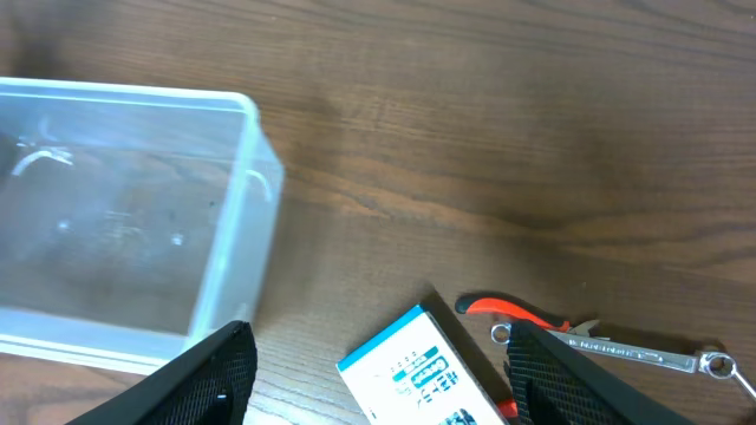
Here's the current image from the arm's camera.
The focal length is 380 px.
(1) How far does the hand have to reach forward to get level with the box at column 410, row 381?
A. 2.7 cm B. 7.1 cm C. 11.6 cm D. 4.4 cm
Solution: C.
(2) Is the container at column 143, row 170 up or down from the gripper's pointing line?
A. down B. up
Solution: A.
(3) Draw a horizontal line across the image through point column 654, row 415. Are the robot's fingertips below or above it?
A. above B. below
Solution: A.
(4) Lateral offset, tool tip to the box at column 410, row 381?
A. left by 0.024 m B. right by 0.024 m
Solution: B.
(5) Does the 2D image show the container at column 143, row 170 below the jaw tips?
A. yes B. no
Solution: B.
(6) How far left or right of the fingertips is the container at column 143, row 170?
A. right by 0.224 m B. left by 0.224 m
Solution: B.
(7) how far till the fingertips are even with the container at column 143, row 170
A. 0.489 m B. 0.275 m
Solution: B.
